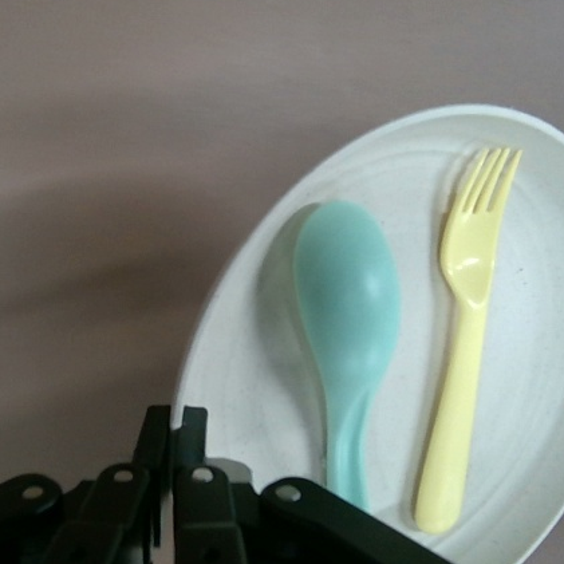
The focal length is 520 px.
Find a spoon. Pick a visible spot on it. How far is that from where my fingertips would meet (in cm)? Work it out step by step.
Where the fingertips would meet: pixel (175, 460), depth ≈ 16.4 cm
Spoon: pixel (344, 272), depth ≈ 15.8 cm
Forward = object depth − fingertip depth = 15.8 − 16.4 = -0.6 cm
Right of the fingertips ≈ 5.2 cm
Down from the fingertips ≈ -6.0 cm
Distance = √(forward² + right² + down²) = √((-0.6)² + 5.2² + (-6.0)²) = 8.0 cm
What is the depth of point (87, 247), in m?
0.269
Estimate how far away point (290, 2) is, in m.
0.291
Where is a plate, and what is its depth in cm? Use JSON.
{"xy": [556, 346], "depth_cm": 21.9}
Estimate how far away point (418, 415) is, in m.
0.205
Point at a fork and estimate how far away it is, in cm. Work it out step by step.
Location: (469, 237)
Edges: (425, 530), (489, 150)
Span in pixels = √((489 − 425)² + (530 − 150)²) = 385 px
Actual span ≈ 15.1 cm
Distance = focal length × actual span / span in pixels = 520 × 15.1 / 385 = 20.4 cm
